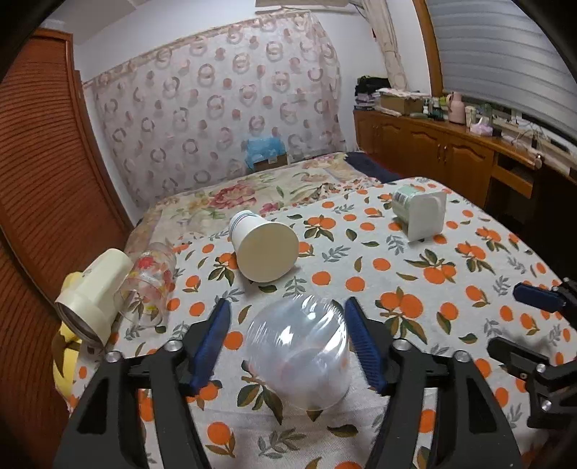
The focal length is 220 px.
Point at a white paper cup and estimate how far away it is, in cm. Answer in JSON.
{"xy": [263, 249], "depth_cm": 22.9}
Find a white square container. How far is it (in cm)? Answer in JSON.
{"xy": [420, 211], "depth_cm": 23.6}
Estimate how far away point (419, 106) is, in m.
1.256
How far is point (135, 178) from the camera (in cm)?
171.5
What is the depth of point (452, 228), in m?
0.258
